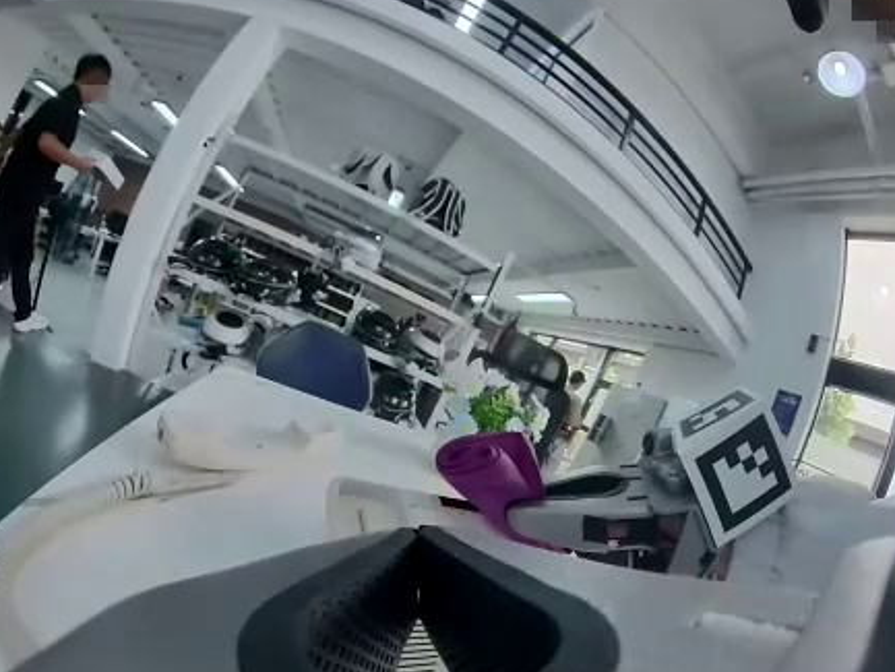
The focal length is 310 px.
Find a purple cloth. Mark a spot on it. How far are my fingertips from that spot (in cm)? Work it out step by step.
Where the fingertips would meet: at (438, 511), depth ≈ 11.0 cm
Purple cloth: at (492, 470), depth ≈ 22.2 cm
Ahead = object depth − fingertip depth = 22.2 − 11.0 = 11.2 cm
Right of the fingertips ≈ 4.8 cm
Down from the fingertips ≈ 2.3 cm
Distance = √(ahead² + right² + down²) = √(11.2² + 4.8² + 2.3²) = 12.4 cm
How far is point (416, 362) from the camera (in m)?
2.027
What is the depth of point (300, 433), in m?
0.332
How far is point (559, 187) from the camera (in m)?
1.945
